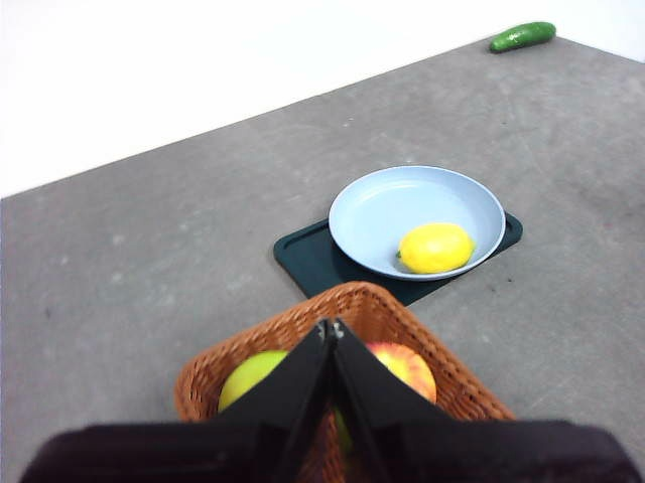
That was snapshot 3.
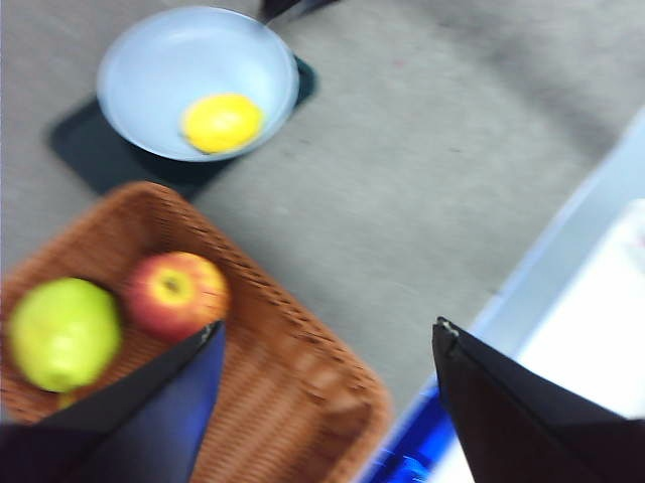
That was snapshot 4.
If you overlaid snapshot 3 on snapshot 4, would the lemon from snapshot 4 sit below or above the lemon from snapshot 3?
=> above
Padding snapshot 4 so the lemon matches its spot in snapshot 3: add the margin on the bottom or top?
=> top
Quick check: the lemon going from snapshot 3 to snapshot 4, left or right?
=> left
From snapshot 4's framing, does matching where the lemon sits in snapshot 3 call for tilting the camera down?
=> no
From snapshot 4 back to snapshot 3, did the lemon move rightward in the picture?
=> yes
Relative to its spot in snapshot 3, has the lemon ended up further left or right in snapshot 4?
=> left
